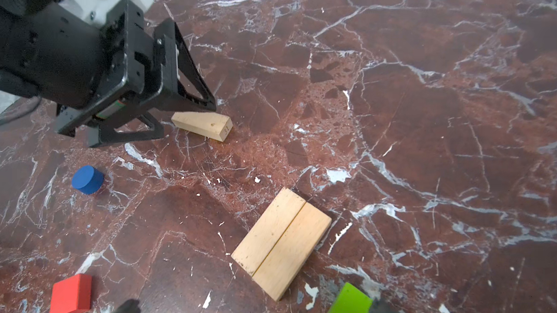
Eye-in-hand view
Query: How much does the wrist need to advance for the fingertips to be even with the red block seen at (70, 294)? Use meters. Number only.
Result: 0.085
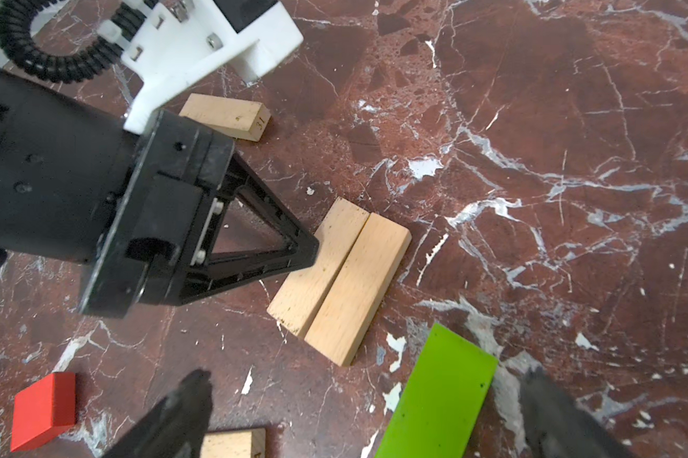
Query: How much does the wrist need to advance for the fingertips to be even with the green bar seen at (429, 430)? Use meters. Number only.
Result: 0.025
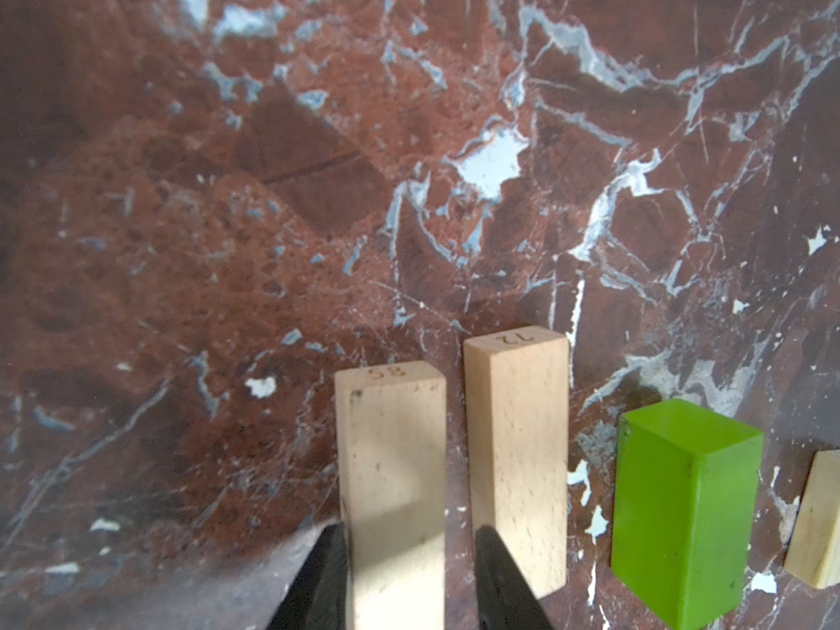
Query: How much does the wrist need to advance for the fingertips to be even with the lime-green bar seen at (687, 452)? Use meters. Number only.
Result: 0.027
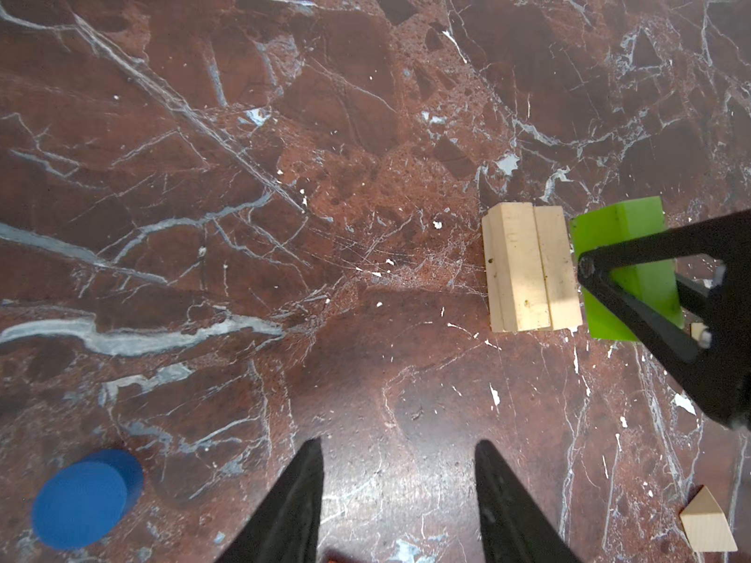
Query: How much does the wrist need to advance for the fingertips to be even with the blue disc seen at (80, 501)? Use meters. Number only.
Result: 0.017
